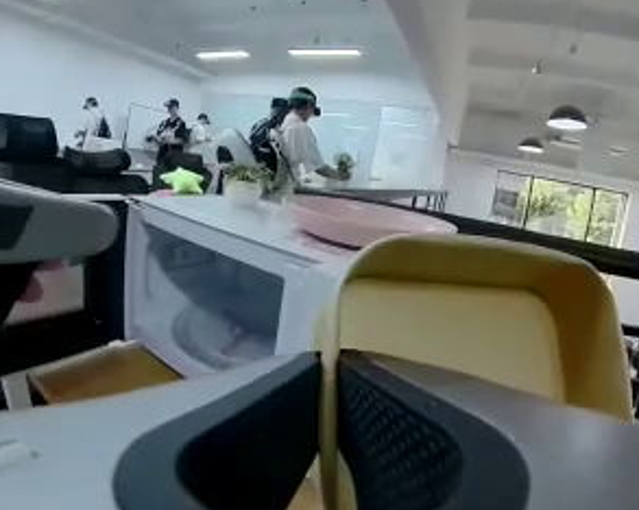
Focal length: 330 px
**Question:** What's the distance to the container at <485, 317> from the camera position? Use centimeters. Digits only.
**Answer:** 15.7

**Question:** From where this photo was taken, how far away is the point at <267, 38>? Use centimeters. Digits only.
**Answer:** 493.1

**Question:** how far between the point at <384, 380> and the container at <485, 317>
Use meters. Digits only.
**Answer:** 0.091

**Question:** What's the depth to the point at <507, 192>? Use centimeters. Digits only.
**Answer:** 538.0

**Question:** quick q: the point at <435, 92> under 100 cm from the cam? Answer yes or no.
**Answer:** no

